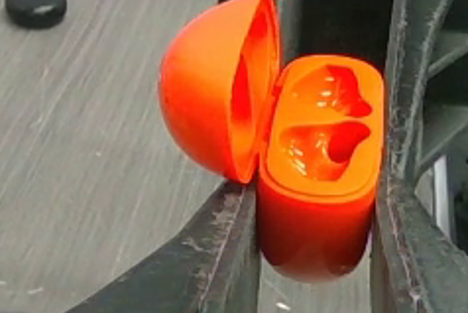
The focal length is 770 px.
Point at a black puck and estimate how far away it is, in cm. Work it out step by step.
Pixel: (32, 2)
Endpoints: (6, 5), (65, 5)
Span in pixels = 65 - 6 = 59 px
Physical span ≈ 4.6 cm
Depth = focal length · physical span / span in pixels = 770 · 4.6 / 59 = 60.0 cm
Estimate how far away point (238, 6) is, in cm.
13.6
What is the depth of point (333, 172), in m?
0.131
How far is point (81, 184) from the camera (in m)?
0.511
